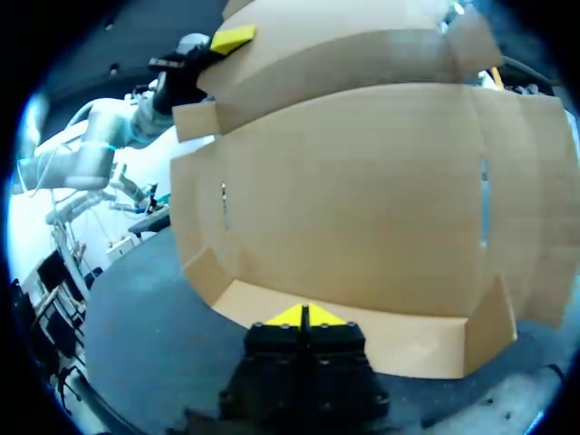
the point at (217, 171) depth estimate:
15 cm
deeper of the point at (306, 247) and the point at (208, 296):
the point at (208, 296)
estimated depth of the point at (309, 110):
10 cm
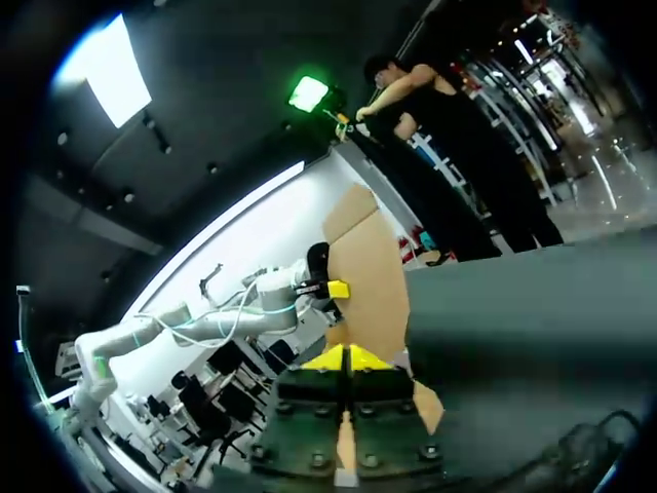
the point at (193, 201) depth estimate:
288 cm
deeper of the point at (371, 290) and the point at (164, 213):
the point at (164, 213)
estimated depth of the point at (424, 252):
331 cm
